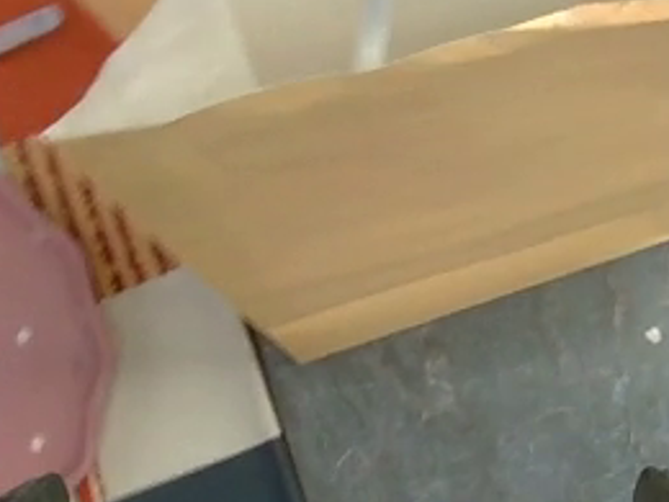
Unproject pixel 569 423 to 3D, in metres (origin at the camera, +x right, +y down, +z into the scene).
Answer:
(0.106, 0.078, 0.446)

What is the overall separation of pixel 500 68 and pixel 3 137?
1.168 ft

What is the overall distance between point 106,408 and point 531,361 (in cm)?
20.0

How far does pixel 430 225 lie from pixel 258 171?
0.090m

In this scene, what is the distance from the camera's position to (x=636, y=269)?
45.6 centimetres

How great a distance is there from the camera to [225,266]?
1.033ft

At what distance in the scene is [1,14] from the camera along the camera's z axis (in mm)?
527

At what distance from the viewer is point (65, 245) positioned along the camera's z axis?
18.95 inches

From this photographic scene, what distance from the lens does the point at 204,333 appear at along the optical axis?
0.477 meters

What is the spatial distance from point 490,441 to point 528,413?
2.2 centimetres

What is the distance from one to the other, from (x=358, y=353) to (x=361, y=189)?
0.203m

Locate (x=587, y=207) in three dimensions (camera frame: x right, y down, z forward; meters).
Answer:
(0.088, -0.015, 0.353)

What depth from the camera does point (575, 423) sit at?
0.446 m

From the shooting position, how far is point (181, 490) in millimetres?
464

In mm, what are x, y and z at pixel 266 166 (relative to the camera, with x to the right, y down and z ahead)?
(-16, -20, 247)

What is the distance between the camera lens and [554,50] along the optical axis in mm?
217

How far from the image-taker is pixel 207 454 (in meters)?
0.466
